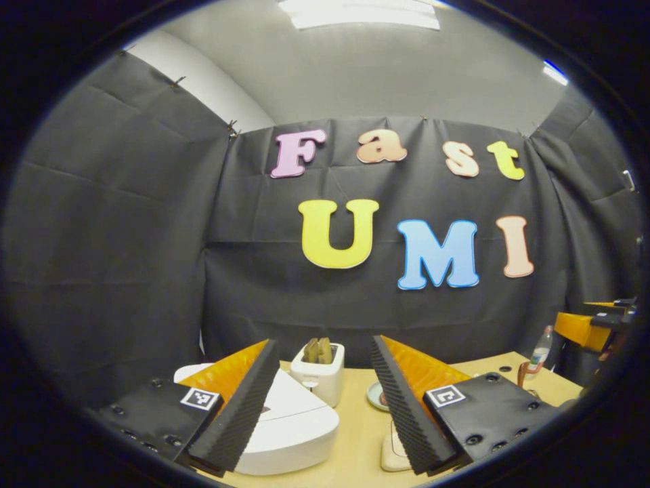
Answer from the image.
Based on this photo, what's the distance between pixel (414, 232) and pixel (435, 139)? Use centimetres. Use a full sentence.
A string stretched from pixel (414, 232) to pixel (435, 139) would measure 59.3 centimetres.

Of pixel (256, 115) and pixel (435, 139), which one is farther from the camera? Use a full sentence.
Of pixel (435, 139) and pixel (256, 115), the one with the larger depth is pixel (256, 115).

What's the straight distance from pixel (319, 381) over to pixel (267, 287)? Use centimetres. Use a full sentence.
distance from pixel (319, 381) to pixel (267, 287) is roughly 59.5 centimetres

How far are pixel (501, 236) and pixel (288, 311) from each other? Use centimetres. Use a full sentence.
distance from pixel (501, 236) to pixel (288, 311) is roughly 102.9 centimetres

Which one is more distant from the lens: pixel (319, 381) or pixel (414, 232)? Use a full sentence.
Comparing how far pixel (319, 381) and pixel (414, 232) are from the camera, the farther is pixel (414, 232).

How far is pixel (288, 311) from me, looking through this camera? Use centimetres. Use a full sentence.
Pixel (288, 311) is at a depth of 90.7 centimetres.

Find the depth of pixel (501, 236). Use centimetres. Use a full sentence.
Pixel (501, 236) has a depth from the camera of 71.2 centimetres.

